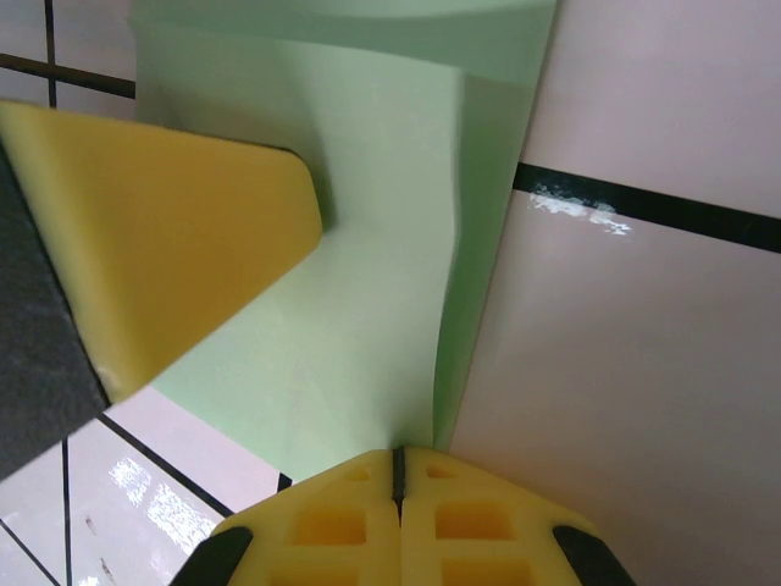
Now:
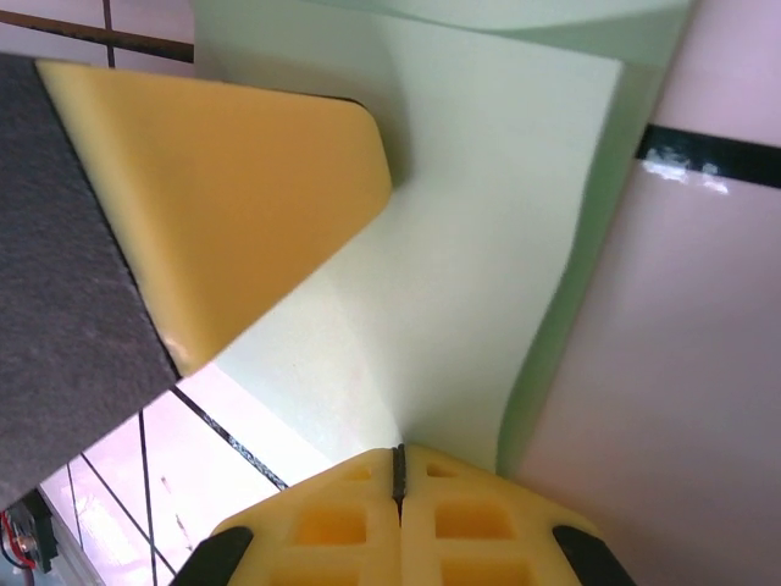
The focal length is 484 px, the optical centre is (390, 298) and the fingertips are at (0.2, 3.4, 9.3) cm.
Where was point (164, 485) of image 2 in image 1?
[88, 526]
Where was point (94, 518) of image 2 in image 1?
out of view
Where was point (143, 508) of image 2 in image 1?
[61, 555]
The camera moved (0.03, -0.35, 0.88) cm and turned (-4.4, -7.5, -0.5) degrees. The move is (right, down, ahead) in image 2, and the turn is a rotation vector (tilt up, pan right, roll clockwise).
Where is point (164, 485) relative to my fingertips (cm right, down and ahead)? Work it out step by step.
Same point in image 1: (88, 526)
Lens distortion: small
Without the rotation = (88, 526) rotated by (4.4, 7.5, 0.5) degrees = (176, 467)
Disparity in y = 467 - 485 = -18 px
Pixels from centre = 467 - 298 = 169 px
Depth = (focal length * move down - pixels from centre * move ahead) / disparity = (484 * (-0.35) - 169 * 0.88) / (-18) = (-169.4 - 148.72) / (-18) = -318.12 / (-18) = 17.7 cm
Right of the camera = (x - centre x) * depth / focal length = (164 - 390) * 17.7 / 484 = -8.3 cm
Down from the camera = (y - centre y) * depth / focal length = (485 - 298) * 17.7 / 484 = 6.8 cm
From the fingertips = (right, down, depth) - fingertips = (-8.3, 6.8, 17.7) - (0.2, 3.4, 9.3) = (-8.5, 3.4, 8.4) cm
Is that point where the fingertips would close? no
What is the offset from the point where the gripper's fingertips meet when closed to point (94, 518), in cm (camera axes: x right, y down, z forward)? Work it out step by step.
Same point in image 1: out of view, so can't triangulate
Estimated depth ≈ 26.7 cm
Right of the camera ≈ -16.5 cm
Down from the camera ≈ 12.3 cm
From the fingertips = (right, down, depth) - fingertips = (-16.5, 12.3, 26.7) - (0.2, 3.4, 9.3) = (-16.7, 8.9, 17.4) cm
Is that point where the fingertips would close? no
